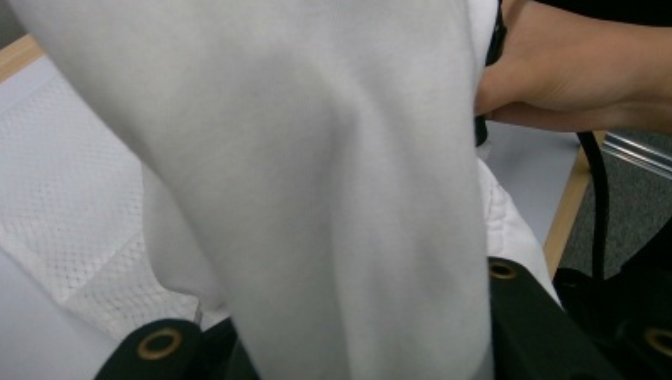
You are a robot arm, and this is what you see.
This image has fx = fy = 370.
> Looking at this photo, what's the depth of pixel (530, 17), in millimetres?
I'd estimate 182 millimetres.
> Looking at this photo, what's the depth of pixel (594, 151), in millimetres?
I'd estimate 292 millimetres.
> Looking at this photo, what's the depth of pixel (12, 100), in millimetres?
I'd estimate 345 millimetres.
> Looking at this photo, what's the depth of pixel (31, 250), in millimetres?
I'd estimate 269 millimetres.
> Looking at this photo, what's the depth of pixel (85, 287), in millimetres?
I'd estimate 254 millimetres.
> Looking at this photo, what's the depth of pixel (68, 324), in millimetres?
I'd estimate 242 millimetres.
